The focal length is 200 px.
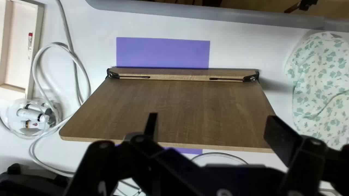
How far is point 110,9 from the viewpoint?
1.759ft

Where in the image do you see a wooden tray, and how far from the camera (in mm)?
(20, 46), 571 mm

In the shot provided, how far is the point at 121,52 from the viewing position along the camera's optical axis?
1.832 ft

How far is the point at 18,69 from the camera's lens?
0.586 metres

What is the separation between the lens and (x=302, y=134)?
0.524 metres

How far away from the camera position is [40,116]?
22.77 inches

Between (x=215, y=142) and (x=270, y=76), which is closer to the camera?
(x=215, y=142)

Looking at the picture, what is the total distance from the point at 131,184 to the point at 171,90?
35.9 centimetres

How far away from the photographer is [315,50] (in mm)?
504

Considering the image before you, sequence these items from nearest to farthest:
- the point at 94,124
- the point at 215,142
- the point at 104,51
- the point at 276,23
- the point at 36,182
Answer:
the point at 215,142 < the point at 94,124 < the point at 276,23 < the point at 104,51 < the point at 36,182

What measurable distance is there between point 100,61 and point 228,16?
369mm

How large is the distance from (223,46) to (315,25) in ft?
0.762

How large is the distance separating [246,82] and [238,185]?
17.87 inches

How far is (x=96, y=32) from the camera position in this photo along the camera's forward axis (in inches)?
21.79

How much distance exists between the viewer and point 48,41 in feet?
1.861

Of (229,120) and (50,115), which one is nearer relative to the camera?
(229,120)

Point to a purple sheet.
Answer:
(163, 53)

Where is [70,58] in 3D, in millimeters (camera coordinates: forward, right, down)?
(572, -302, -115)

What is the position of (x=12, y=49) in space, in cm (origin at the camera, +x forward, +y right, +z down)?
(57.5, -46.7, -14.2)
